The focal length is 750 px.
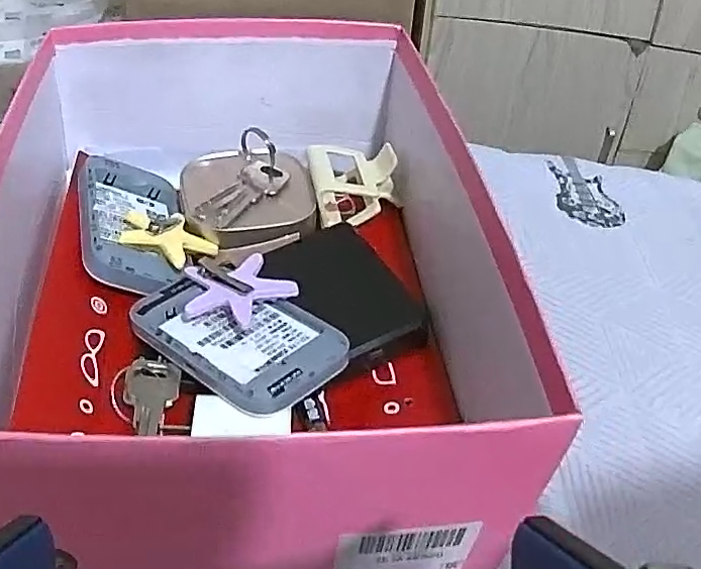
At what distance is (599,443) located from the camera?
369mm

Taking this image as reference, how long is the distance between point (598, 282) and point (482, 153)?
14.8cm

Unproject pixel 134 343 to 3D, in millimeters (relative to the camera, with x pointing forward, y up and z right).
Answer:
(360, -28, -106)

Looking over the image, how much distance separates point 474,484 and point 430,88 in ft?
0.736

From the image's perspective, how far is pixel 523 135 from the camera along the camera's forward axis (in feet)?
4.369

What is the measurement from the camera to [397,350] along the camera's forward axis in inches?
14.40

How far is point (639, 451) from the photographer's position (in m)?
0.367

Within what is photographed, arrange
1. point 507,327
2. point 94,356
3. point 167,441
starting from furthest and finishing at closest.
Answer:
point 94,356 > point 507,327 > point 167,441

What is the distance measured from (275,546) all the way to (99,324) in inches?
6.39

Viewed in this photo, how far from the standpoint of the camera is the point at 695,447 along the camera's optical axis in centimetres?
37.2

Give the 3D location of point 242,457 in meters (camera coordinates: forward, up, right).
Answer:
(0.211, -0.050, -0.031)

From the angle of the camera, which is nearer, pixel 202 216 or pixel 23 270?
pixel 23 270

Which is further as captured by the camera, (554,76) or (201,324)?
(554,76)

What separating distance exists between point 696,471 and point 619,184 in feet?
0.861

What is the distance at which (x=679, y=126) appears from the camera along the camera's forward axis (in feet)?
4.346

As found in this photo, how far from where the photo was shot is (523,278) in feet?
0.897

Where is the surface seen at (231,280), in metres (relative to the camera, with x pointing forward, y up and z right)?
(0.356, 0.002, -0.056)

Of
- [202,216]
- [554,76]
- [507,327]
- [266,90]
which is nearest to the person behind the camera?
[507,327]

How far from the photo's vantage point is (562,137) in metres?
1.339

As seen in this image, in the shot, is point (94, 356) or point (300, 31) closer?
point (94, 356)

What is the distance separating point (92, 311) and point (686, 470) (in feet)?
1.040

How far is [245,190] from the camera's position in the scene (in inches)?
16.88

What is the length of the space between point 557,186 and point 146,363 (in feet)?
1.112
